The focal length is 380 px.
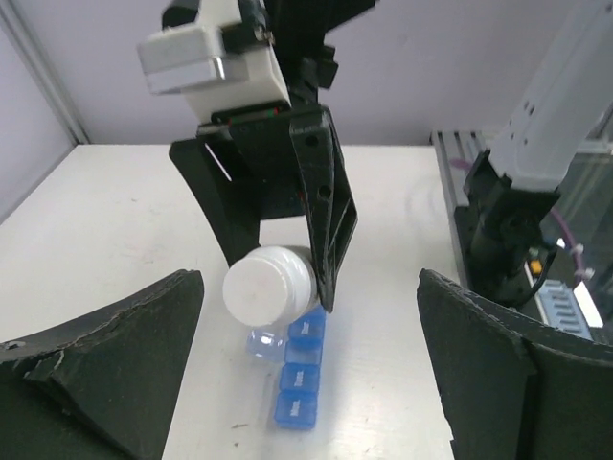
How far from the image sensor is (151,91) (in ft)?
0.609

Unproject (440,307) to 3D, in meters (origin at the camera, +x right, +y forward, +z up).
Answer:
(0.043, 0.122, -0.024)

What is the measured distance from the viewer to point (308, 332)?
1.332 feet

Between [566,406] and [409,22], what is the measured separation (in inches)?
25.22

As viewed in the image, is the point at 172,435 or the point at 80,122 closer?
the point at 172,435

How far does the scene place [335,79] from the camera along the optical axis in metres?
0.654

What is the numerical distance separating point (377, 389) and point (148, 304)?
0.328 meters

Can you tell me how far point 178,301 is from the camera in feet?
0.411

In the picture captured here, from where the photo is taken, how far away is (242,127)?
222 mm

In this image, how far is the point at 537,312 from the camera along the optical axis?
16.68 inches

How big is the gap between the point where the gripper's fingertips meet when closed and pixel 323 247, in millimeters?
86

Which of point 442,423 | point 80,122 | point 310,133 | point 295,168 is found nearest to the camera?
point 310,133

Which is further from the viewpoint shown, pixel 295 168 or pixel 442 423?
pixel 442 423

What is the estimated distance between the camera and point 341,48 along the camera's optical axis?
61.9 centimetres

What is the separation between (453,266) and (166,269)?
1.246 ft

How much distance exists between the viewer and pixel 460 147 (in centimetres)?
66.4

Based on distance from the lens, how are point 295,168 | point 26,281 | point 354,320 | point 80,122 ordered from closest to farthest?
point 295,168 → point 354,320 → point 26,281 → point 80,122

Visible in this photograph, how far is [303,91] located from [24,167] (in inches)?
25.77

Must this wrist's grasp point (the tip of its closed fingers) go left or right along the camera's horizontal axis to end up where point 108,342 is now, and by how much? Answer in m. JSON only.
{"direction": "left", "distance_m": 0.044}

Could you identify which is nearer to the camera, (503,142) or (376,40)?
(503,142)

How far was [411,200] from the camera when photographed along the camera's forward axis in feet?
1.868

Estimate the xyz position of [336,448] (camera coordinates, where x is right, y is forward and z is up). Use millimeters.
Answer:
(28, 344, -198)

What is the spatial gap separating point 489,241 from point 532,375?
1.272ft

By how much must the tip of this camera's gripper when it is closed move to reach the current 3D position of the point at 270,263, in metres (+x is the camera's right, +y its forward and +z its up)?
(-0.020, 0.056, 0.002)

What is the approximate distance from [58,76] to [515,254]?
83.3 cm

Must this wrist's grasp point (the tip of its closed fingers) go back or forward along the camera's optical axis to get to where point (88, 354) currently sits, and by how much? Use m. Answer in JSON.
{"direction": "back", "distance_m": 0.074}

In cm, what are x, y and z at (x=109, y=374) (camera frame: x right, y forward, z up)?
(-4.4, 8.4, -3.2)
